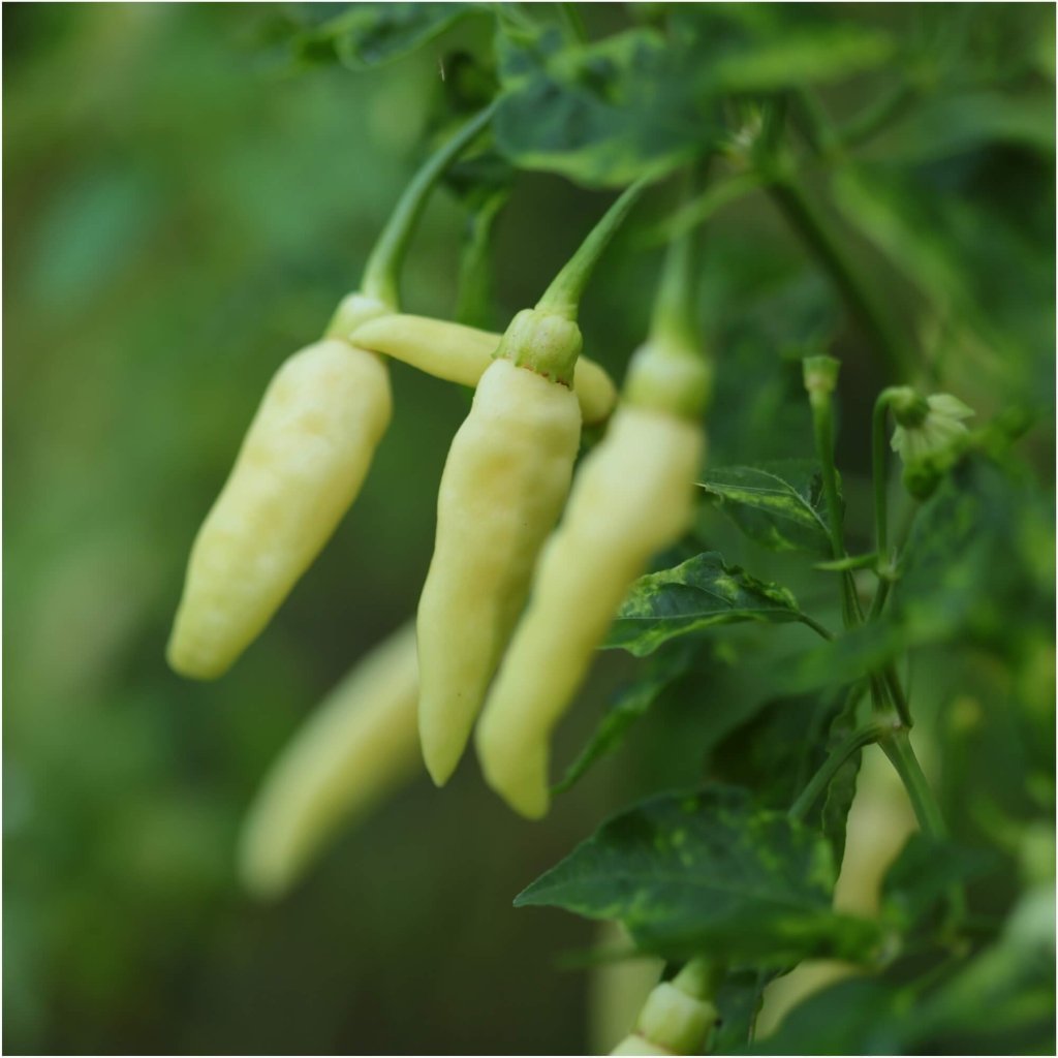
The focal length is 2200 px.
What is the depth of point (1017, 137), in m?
0.293
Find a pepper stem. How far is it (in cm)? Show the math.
Location: (673, 340)
Edges: (666, 411), (692, 181)
Span in the image = sqrt((692 - 666)^2 + (411 - 181)^2) = 231 px
Physical span ≈ 2.1 cm
Distance from the camera = focal length * physical span / span in the image = 2200 * 2.1 / 231 = 20.0 cm
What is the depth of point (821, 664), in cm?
20.0
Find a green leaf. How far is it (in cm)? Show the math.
Location: (708, 881)
Edges: (542, 875), (873, 926)
Span in the image = sqrt((873 - 542)^2 + (926 - 875)^2) = 335 px
Physical span ≈ 3.2 cm
Distance from the camera = focal length * physical span / span in the image = 2200 * 3.2 / 335 = 21.0 cm
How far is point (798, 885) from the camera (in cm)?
20.7
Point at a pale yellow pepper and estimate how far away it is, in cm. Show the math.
Location: (488, 543)
Edges: (434, 779), (532, 372)
Span in the image = sqrt((532 - 434)^2 + (779 - 372)^2) = 419 px
Physical span ≈ 4.2 cm
Distance from the camera = focal length * physical span / span in the image = 2200 * 4.2 / 419 = 22.1 cm
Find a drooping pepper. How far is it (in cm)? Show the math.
Location: (603, 543)
Edges: (501, 794), (688, 244)
Span in the image = sqrt((688 - 501)^2 + (794 - 244)^2) = 581 px
Physical span ≈ 5.3 cm
Distance from the camera = focal length * physical span / span in the image = 2200 * 5.3 / 581 = 20.1 cm
